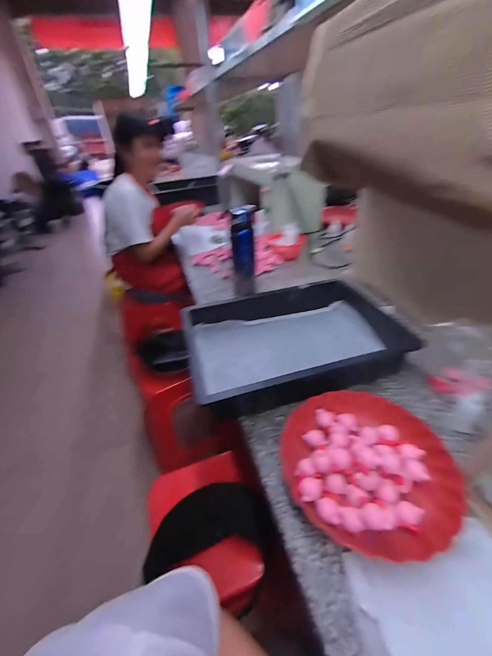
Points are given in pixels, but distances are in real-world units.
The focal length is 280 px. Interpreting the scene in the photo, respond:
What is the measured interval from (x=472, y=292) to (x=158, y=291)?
1.287m

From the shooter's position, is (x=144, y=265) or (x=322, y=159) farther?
(x=144, y=265)

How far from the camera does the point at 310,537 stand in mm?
379

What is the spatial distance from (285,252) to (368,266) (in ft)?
1.082

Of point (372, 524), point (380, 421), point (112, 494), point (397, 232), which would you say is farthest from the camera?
point (112, 494)

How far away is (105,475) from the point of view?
1131mm

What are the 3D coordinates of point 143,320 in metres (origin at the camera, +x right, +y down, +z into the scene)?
(-0.527, -0.040, 1.422)

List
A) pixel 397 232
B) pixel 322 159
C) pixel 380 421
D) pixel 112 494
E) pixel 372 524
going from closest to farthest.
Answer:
pixel 372 524 < pixel 380 421 < pixel 322 159 < pixel 397 232 < pixel 112 494

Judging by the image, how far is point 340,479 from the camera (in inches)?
16.13

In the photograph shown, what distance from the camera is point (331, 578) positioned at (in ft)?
1.133

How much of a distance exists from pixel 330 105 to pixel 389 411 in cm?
65.8

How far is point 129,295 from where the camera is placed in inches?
51.44

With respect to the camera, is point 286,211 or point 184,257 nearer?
point 286,211

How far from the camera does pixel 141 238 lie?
1224 millimetres

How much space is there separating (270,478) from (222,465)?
1.244 ft

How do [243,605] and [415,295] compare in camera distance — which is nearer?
[243,605]

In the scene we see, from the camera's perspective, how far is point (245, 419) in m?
0.535

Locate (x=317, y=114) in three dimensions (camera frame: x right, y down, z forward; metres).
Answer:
(0.164, -0.493, 0.640)

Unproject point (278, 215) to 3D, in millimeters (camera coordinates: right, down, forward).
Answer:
(149, -520, 1273)

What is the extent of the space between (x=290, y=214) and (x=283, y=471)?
1.135 m

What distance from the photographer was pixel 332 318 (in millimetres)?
742

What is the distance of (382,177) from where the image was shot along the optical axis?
2.090ft

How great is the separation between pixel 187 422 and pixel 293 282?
0.709m
